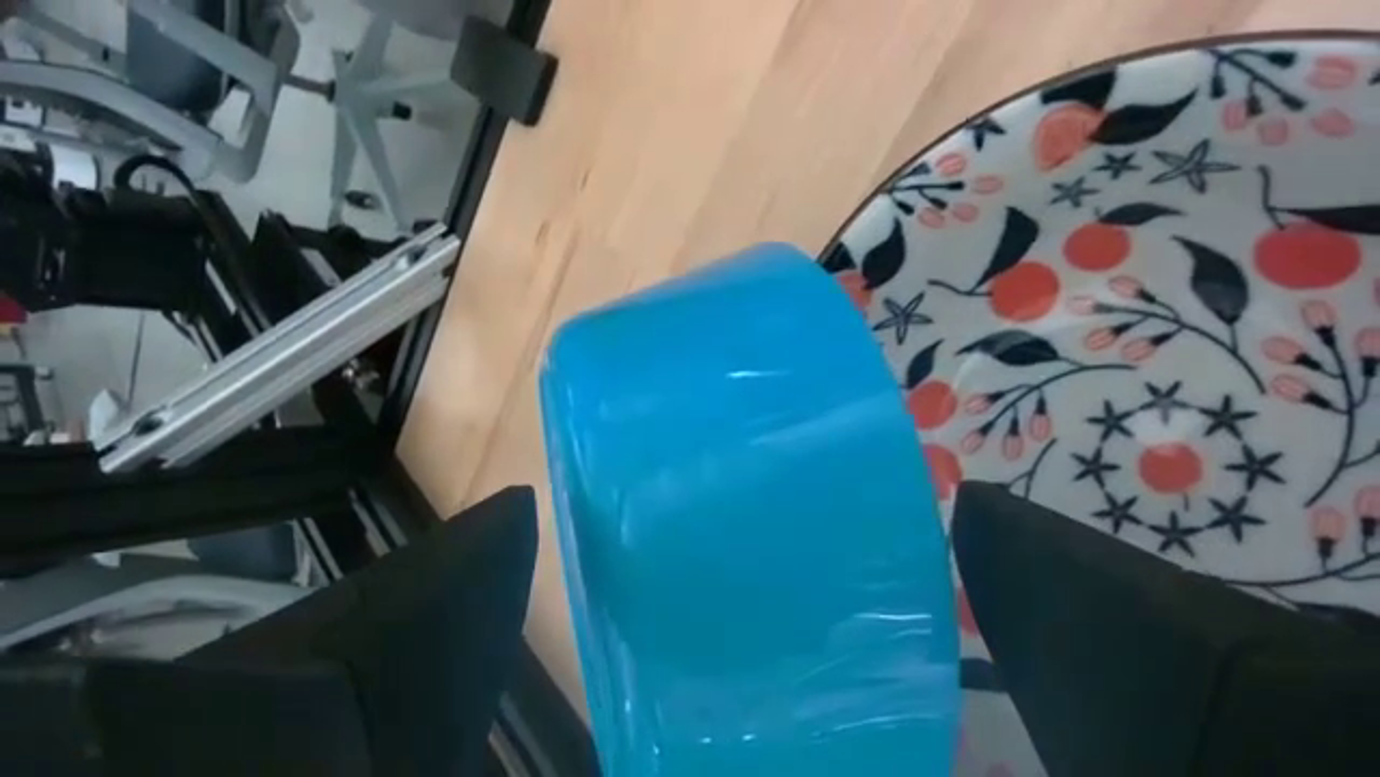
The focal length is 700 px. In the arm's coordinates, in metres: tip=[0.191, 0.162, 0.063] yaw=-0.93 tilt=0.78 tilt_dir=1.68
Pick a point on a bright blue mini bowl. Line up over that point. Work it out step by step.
Bright blue mini bowl: pixel (744, 508)
Spot straight below the gripper: (750, 511)
Gap right in the image ≈ 0.004 m
Gap up in the image ≈ 0.001 m
Image right, in the arm's axes = (cos(yaw), sin(yaw)) = (cos(-0.93), sin(-0.93)) = (0.598, -0.802)
Image up, in the arm's axes = (-sin(yaw), cos(yaw)) = (0.802, 0.598)
Move = gap right × image right + gap up × image up = 0.004 × (0.598, -0.802) + 0.001 × (0.802, 0.598) = (0.003, -0.003) m
Goal = tip + move = (0.191, 0.162) + (0.003, -0.003) = (0.194, 0.159) m
Distance to move = √(0.003² + (-0.003)²) = 0.004 m
Lined up before the move (within 0.02 m)? 0.004 < 0.02, so yes
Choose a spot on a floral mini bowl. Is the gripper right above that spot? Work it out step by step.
Floral mini bowl: pixel (1143, 346)
Spot straight below the gripper: (750, 511)
Gap right in the image ≈ 0.045 m
Gap up in the image ≈ 0.027 m
Image right, in the arm's axes = (cos(yaw), sin(yaw)) = (cos(-0.93), sin(-0.93)) = (0.598, -0.802)
Image up, in the arm's axes = (-sin(yaw), cos(yaw)) = (0.802, 0.598)
Move = gap right × image right + gap up × image up = 0.045 × (0.598, -0.802) + 0.027 × (0.802, 0.598) = (0.049, -0.020) m
Goal = tip + move = (0.191, 0.162) + (0.049, -0.020) = (0.240, 0.142) m
Distance to move = √(0.049² + (-0.020)²) = 0.053 m
Lined up (within 0.02 m)? 0.053 ≥ 0.02, so no
